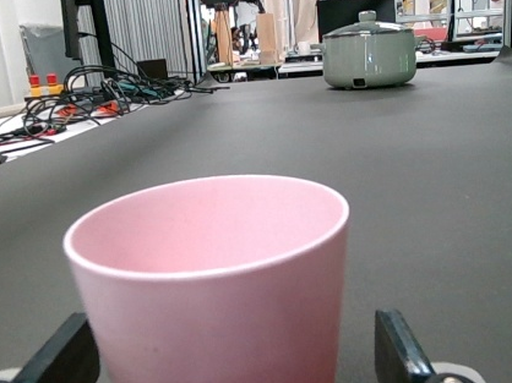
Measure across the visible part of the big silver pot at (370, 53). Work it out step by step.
True span ≈ 23.0 cm
Edge pixels: (323, 49), (414, 49)
Span in pixels = 414 - 323 = 91 px
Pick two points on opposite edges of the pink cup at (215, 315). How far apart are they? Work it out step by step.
True span ≈ 6.1 cm
Edge pixels: (88, 315), (339, 315)
Span in pixels = 339 - 88 = 251 px
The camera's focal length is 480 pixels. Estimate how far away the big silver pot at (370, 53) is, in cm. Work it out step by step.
Depth = focal length × true span / span in pixels = 480 × 23.0 / 91 = 121.3 cm
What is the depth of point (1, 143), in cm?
87.1
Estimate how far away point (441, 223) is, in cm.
31.9
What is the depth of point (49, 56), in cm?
269.6
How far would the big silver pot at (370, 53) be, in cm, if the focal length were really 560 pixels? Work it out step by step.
Depth = focal length × true span / span in pixels = 560 × 23.0 / 91 = 141.5 cm
